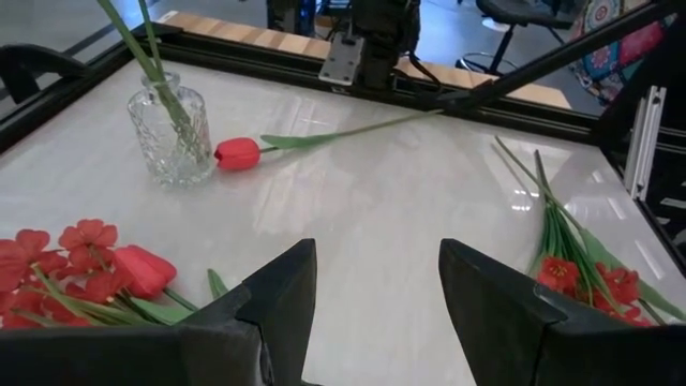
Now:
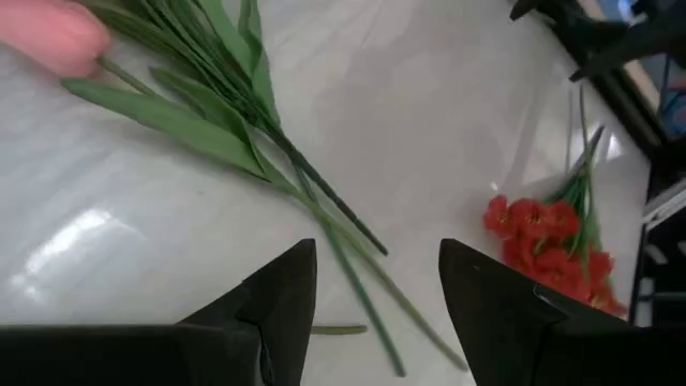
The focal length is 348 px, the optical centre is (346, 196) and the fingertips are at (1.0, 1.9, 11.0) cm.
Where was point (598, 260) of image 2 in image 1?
[618, 278]
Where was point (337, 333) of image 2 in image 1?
out of view
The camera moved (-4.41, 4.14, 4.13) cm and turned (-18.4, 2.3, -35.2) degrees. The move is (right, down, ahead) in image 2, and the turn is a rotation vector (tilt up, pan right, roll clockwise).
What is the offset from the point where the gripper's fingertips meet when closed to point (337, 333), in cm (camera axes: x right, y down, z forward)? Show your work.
In image 1: out of view, so can't triangulate
Estimated depth ≈ 20.8 cm
Right of the camera = (x - centre x) * depth / focal length = (337 - 346) * 20.8 / 348 = -0.5 cm
Down from the camera = (y - centre y) * depth / focal length = (333 - 196) * 20.8 / 348 = 8.2 cm
From the fingertips = (right, down, depth) - fingertips = (-0.5, 8.2, 20.8) - (1.0, 1.9, 11.0) = (-1.5, 6.3, 9.8) cm
If I closed now, would that point be between the fingertips? no
